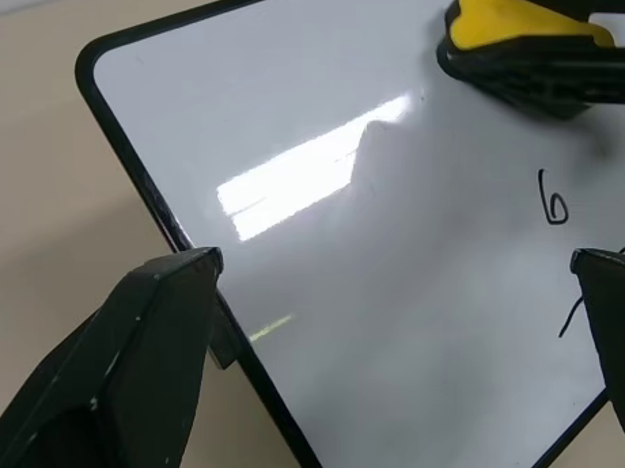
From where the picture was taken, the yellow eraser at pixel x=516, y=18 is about 19.2cm away.
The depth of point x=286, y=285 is 16.0cm.
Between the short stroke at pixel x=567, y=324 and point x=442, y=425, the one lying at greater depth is the short stroke at pixel x=567, y=324.
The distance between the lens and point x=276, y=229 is 16.3cm.
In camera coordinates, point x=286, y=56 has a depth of 17.8cm.
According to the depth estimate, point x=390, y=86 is 19.1cm from the camera.
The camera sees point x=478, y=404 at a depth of 17.3cm.
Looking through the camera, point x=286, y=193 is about 16.7cm away.
